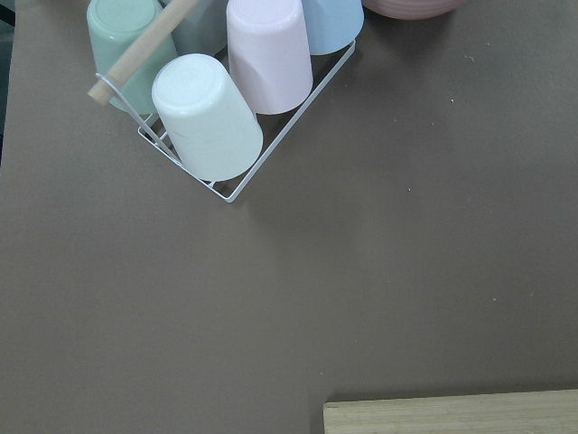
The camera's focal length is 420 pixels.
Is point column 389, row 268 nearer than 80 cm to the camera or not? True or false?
true
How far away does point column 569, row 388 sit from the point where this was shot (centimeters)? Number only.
38.4
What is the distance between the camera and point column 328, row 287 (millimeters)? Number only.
421
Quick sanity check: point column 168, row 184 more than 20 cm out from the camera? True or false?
true
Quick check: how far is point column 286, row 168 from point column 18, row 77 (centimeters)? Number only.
34.6
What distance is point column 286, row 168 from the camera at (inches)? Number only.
17.7
